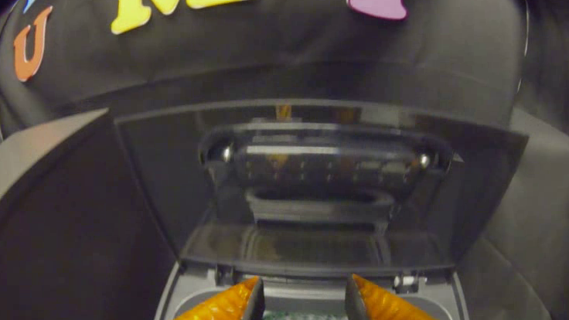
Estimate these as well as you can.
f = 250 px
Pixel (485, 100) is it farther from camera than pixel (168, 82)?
No.
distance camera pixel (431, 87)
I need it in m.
It's roughly 0.496 meters from the lens.
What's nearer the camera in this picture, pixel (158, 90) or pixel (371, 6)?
Should be pixel (371, 6).
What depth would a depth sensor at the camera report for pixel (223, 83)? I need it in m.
It's 0.544 meters away.
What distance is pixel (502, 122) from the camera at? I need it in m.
Roughly 0.398 meters from the viewpoint.
